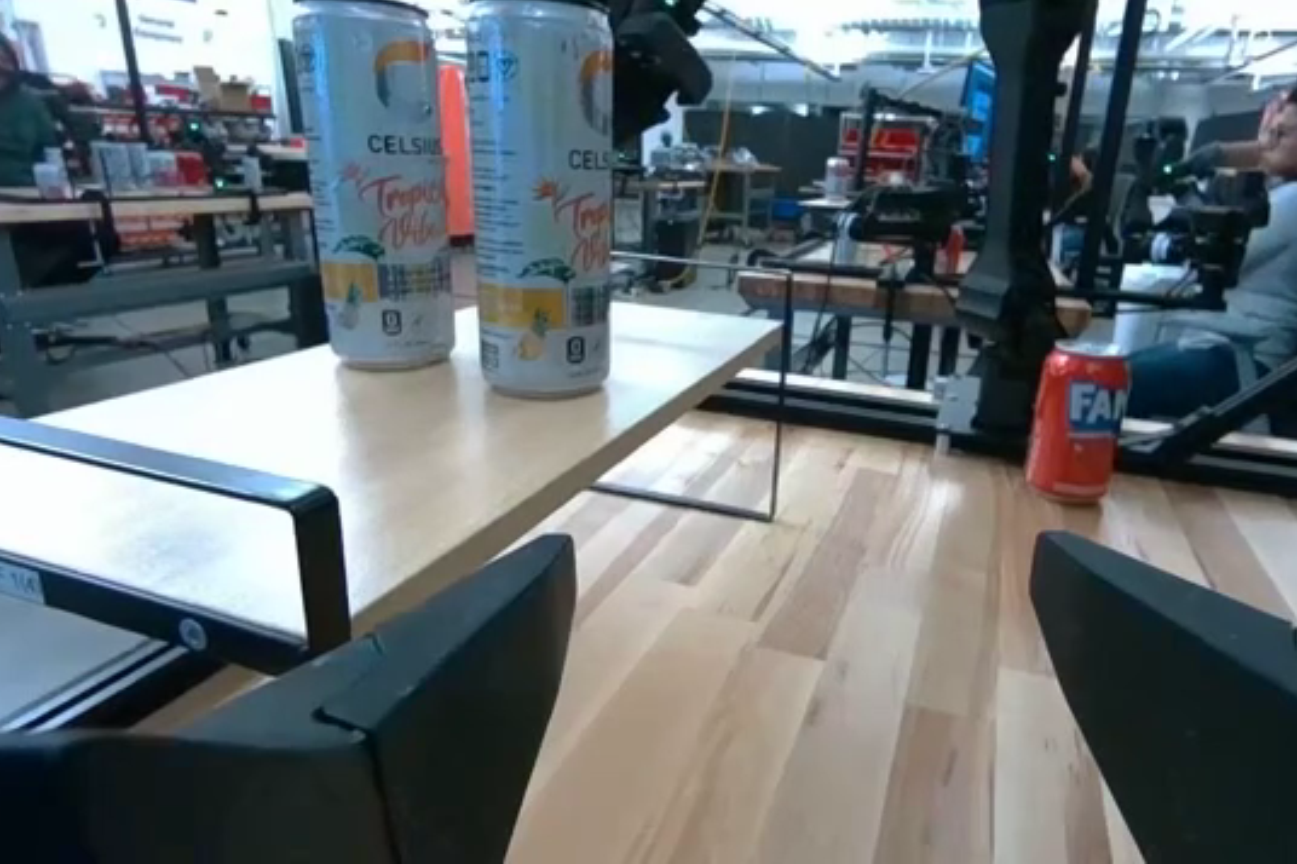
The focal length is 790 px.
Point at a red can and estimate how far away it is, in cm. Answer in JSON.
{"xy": [1082, 393], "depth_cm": 61.2}
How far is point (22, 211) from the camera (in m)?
2.35
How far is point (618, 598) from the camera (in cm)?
46.5
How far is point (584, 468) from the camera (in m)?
0.28
